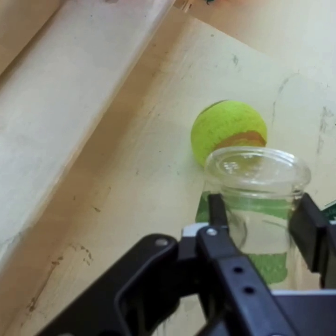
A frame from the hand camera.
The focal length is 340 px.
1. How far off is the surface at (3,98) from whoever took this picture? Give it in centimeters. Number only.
20.8
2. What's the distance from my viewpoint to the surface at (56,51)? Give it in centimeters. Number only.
23.1
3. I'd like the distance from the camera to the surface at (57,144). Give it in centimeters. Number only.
20.3
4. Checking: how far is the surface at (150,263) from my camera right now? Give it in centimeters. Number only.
10.8
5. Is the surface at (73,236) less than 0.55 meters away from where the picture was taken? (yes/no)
Yes.
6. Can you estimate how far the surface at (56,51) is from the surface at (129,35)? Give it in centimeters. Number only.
5.3
